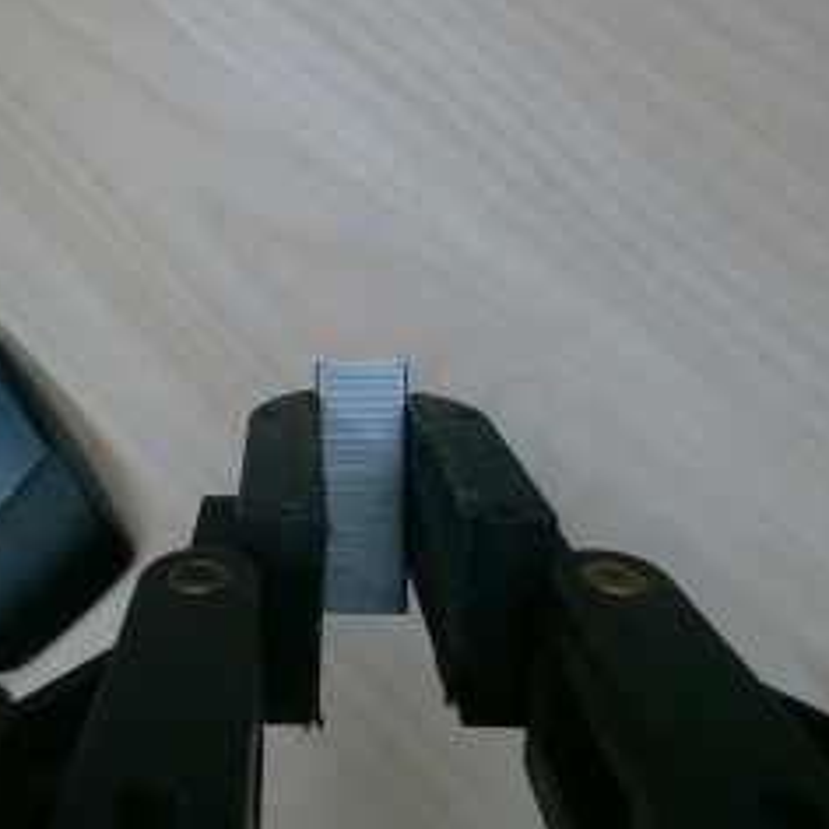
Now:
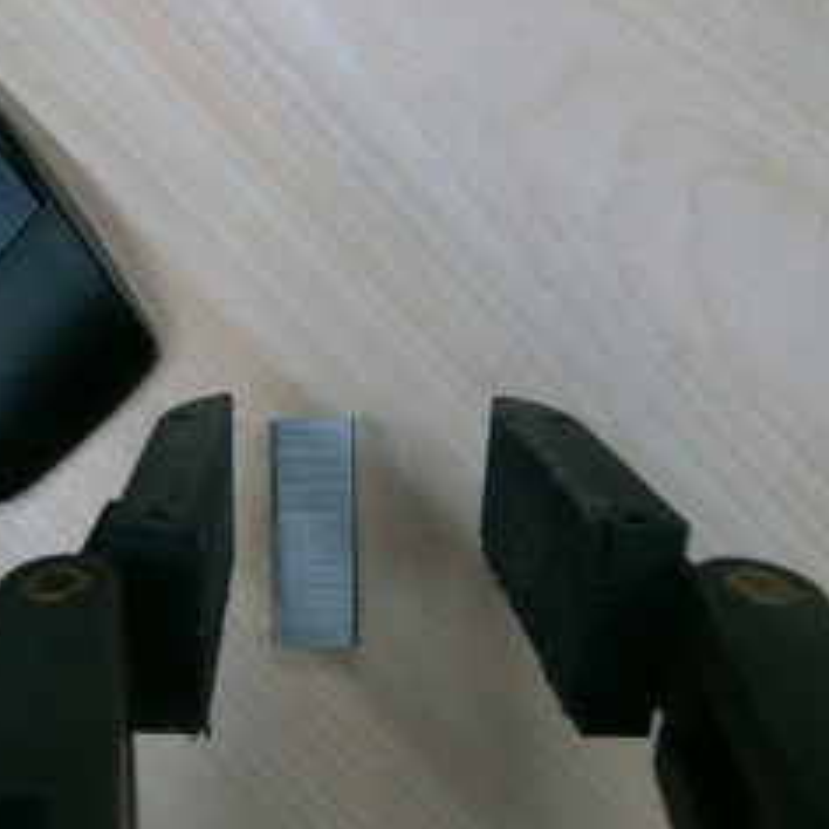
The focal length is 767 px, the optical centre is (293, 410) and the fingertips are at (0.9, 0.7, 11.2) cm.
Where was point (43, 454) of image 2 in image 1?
[43, 634]
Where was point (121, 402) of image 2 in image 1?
[103, 592]
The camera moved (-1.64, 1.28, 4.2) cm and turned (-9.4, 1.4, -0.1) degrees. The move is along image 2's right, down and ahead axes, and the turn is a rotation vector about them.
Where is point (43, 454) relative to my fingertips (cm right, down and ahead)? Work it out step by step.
Same point in image 1: (43, 634)
Lens distortion: small
Without the rotation = (43, 634) rotated by (9.4, -1.4, 0.1) degrees = (31, 503)
Parallax in y = 503 − 454 = 49 px
Pixels from centre = 503 − 410 = 93 px
Depth = (focal length × move down − pixels from centre × move ahead) ÷ parallax = (767 × 1.28 − 93 × 4.2) ÷ 49 = (981.76 − 390.6) ÷ 49 = 591.16 ÷ 49 = 12.1 cm
Right of the camera = (x − centre x) × depth ÷ focal length = (43 − 293) × 12.1 ÷ 767 = -3.9 cm
Down from the camera = (y − centre y) × depth ÷ focal length = (454 − 410) × 12.1 ÷ 767 = 0.7 cm
Offset = (right, down, depth) − fingertips = (-3.9, 0.7, 12.1) − (0.9, 0.7, 11.2) = (-4.8, 0.0, 0.9) cm
Between the fingers? maybe
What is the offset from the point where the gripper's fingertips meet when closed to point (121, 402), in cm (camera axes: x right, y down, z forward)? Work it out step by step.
Same point in image 1: (103, 592)
Lens distortion: small
Without the rotation = (103, 592) rotated by (9.4, -1.4, 0.1) degrees = (88, 463)
Parallax in y = 463 − 402 = 61 px
Pixels from centre = 463 − 410 = 53 px
Depth = (focal length × move down − pixels from centre × move ahead) ÷ parallax = (767 × 1.28 − 53 × 4.2) ÷ 61 = (981.76 − 222.6) ÷ 61 = 759.16 ÷ 61 = 12.4 cm
Right of the camera = (x − centre x) × depth ÷ focal length = (121 − 293) × 12.4 ÷ 767 = -2.8 cm
Down from the camera = (y − centre y) × depth ÷ focal length = (402 − 410) × 12.4 ÷ 767 = -0.1 cm
Offset = (right, down, depth) − fingertips = (-2.8, -0.1, 12.4) − (0.9, 0.7, 11.2) = (-3.7, -0.8, 1.2) cm
Between the fingers? maybe
